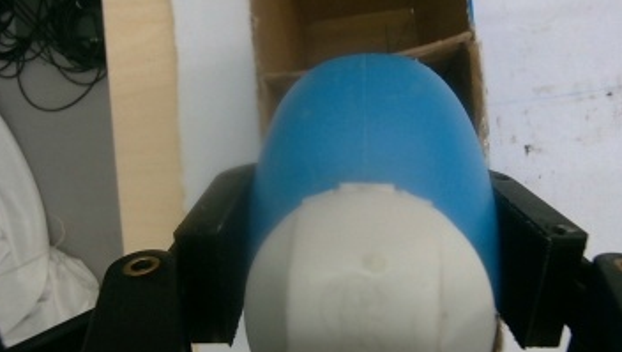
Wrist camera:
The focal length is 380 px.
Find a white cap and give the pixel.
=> x=371, y=296
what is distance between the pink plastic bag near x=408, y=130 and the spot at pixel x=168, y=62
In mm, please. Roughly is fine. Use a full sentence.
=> This image doesn't seem to have a pink plastic bag in it.
